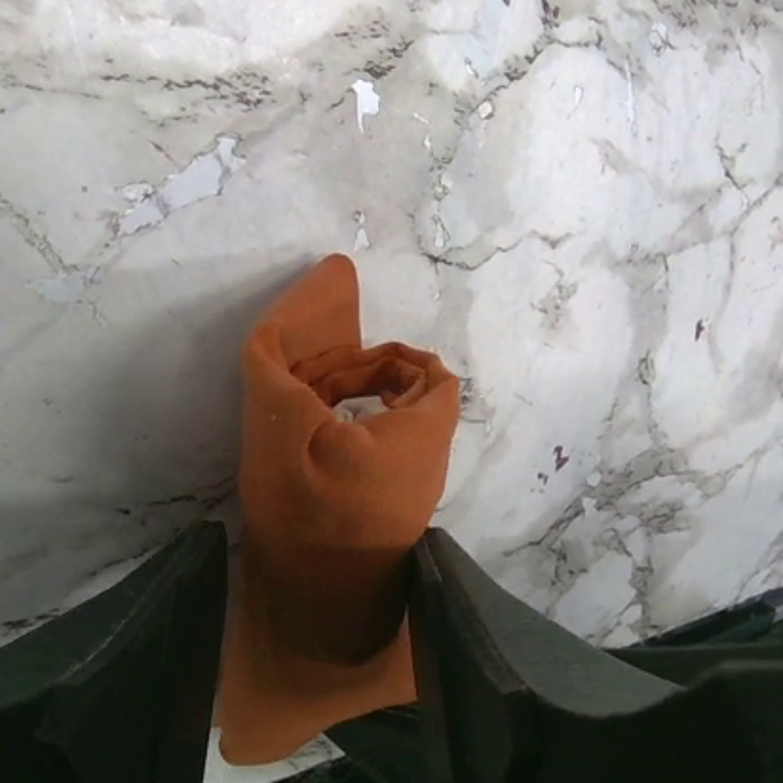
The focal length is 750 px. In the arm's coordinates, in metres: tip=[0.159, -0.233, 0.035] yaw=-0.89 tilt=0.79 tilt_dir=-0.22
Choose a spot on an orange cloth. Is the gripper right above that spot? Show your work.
Orange cloth: at (339, 495)
Spot straight below the gripper: (314, 540)
Gap right in the picture ≈ -0.007 m (measured parallel to the ground, though from here the point appears right of the landing spot)
Gap up in the picture ≈ 0.020 m
Picture right, in the arm's axes = (cos(yaw), sin(yaw)) = (cos(-0.89), sin(-0.89)) = (0.629, -0.777)
Picture up, in the arm's axes = (-sin(yaw), cos(yaw)) = (0.777, 0.629)
Move = gap right * picture right + gap up * picture up = -0.007 * (0.629, -0.777) + 0.020 * (0.777, 0.629) = (0.011, 0.018) m
Goal = tip + move = (0.159, -0.233) + (0.011, 0.018) = (0.170, -0.215) m
Length of the move = sqrt(0.011^2 + 0.018^2) = 0.021 m
Lined up (within 0.02 m)? 0.021 >= 0.02, so no
